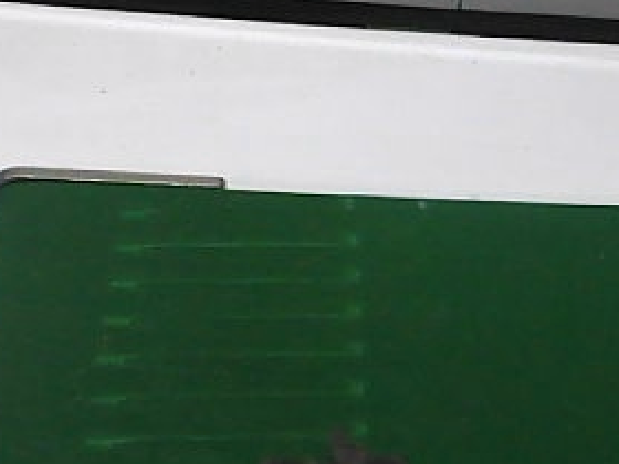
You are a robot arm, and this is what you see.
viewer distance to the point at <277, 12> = 56.1 cm.
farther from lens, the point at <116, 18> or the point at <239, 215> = The point at <116, 18>.
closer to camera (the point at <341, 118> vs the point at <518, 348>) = The point at <518, 348>.
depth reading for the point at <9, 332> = 33.2 cm.
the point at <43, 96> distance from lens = 50.5 cm.
